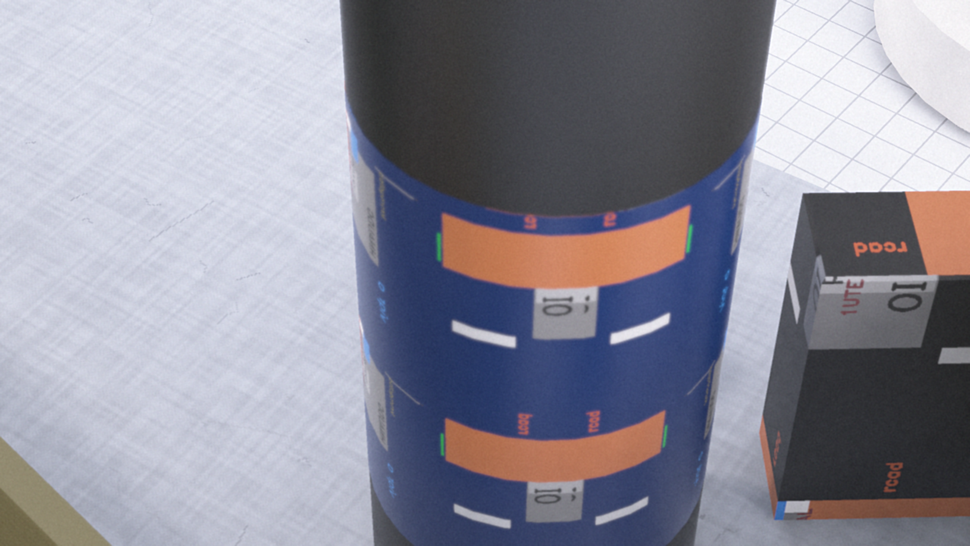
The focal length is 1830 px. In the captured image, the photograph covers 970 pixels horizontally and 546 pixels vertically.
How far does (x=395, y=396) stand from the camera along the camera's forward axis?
0.364 meters

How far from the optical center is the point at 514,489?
0.363 metres

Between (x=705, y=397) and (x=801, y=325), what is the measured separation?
0.165 feet

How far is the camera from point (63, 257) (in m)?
0.510

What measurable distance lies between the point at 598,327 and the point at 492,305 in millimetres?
20

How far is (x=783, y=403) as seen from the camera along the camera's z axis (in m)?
0.433

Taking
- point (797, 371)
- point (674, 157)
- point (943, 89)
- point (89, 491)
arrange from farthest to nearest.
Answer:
1. point (943, 89)
2. point (89, 491)
3. point (797, 371)
4. point (674, 157)

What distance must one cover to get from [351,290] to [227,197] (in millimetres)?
52

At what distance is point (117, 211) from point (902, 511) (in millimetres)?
233

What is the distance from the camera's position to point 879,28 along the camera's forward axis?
1.882 ft

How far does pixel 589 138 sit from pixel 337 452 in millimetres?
188

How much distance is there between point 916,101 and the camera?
559 millimetres

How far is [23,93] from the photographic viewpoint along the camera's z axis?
0.558 m

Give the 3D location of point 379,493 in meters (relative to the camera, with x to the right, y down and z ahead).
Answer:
(-0.023, 0.048, 0.400)

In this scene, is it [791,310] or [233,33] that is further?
[233,33]

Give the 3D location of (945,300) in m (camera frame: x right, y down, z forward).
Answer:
(0.099, 0.006, 0.393)

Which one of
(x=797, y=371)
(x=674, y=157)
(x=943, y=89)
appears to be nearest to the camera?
(x=674, y=157)

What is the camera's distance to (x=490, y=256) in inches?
12.48

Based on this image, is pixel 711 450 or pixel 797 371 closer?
pixel 797 371

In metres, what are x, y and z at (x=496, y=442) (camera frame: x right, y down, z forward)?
(0.002, 0.033, 0.353)

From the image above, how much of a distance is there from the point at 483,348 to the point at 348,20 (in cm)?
6.6

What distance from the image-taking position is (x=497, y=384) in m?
0.341
